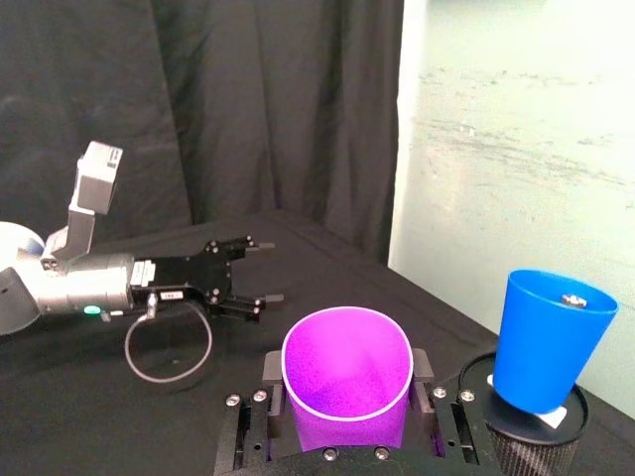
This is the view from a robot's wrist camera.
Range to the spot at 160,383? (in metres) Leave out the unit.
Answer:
0.424
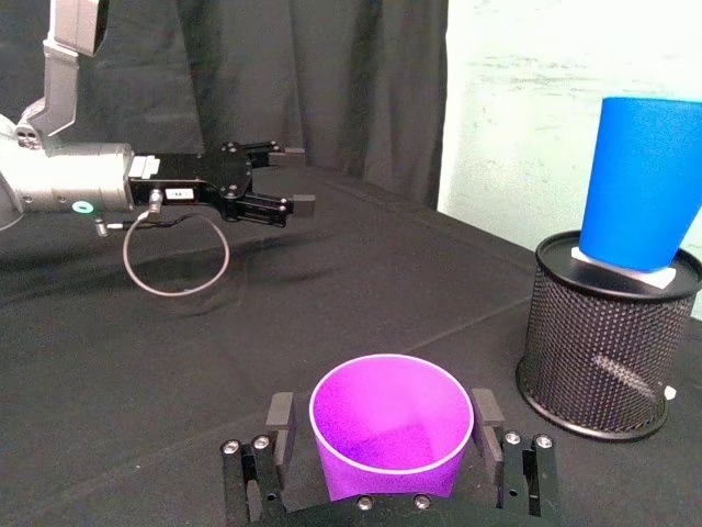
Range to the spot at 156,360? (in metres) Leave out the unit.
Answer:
0.326
